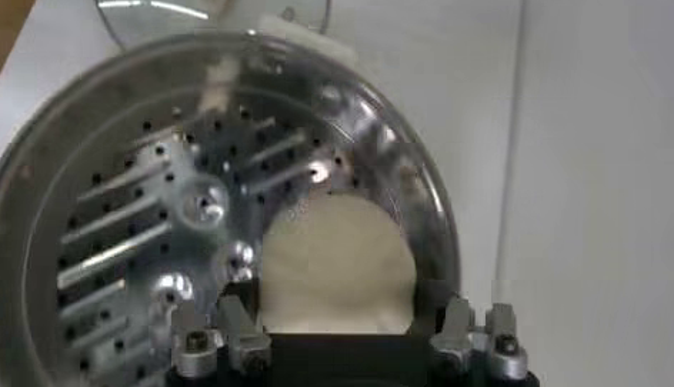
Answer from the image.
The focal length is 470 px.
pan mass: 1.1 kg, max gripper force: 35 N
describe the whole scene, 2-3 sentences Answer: A shiny round metal pan with a perforated, ridged bottom sits on a pale surface. A smooth cream-colored bun-like object is between the gripper's jaws at the bottom of the view. Part of a clear lid with a metal rim shows at the top.
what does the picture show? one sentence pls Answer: A gripper at a smooth, pale bun-like object inside a round perforated metal steamer pan.
I want to know how far point 2,39 is from the bun located at 333,267. No need to be exact. Write numbers in words. Answer: one hundred thirty-eight centimetres
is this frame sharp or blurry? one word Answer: Blurry
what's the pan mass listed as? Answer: The pan mass is listed as 1.1 kg.
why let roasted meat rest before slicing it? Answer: Resting helps the meat hold on to more of its juices when it's cut.
